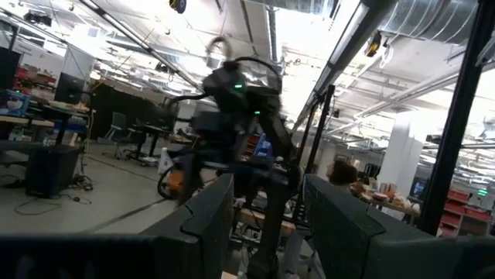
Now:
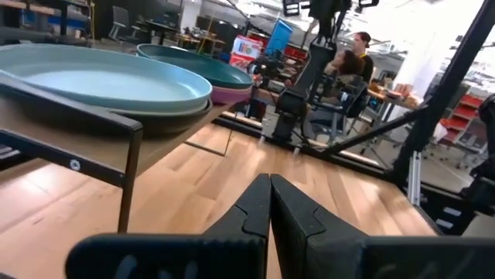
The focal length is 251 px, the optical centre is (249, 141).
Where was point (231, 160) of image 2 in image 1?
out of view
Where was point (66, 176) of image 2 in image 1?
out of view
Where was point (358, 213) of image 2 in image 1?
out of view
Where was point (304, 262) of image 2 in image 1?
on the gripper
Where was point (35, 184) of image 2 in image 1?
out of view
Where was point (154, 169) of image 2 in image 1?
out of view
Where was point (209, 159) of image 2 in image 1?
out of view
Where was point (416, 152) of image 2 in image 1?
out of view
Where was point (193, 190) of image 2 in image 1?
out of view
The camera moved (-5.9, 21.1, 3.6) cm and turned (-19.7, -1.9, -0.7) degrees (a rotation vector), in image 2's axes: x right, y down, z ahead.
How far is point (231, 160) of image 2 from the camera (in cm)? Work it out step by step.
Same point in image 1: out of view, so can't triangulate
Estimated depth ≈ 59.5 cm
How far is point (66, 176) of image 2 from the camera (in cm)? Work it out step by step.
Same point in image 1: out of view, so can't triangulate
Estimated depth ≈ 37.2 cm
